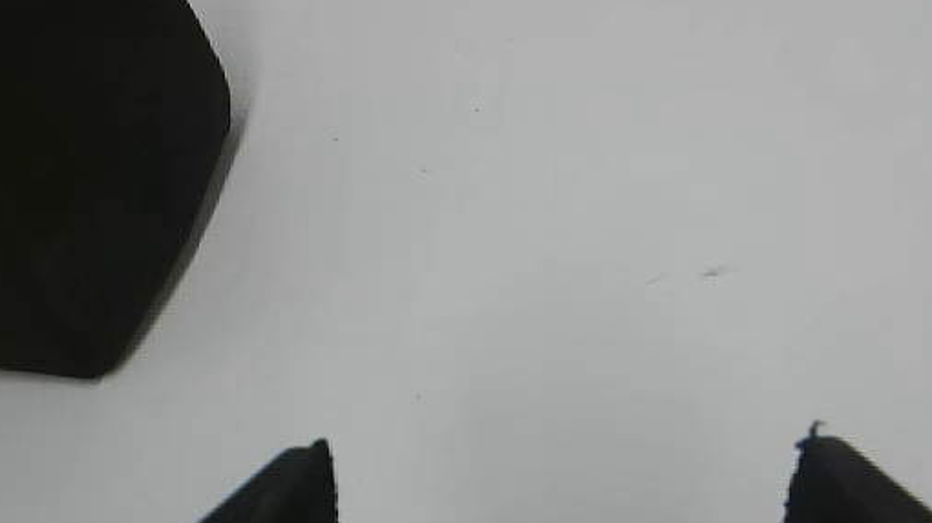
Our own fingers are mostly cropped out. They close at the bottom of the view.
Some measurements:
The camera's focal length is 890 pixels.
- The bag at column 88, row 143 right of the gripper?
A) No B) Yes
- A
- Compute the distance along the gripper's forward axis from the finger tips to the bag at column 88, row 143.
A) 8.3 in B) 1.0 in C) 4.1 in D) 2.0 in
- A
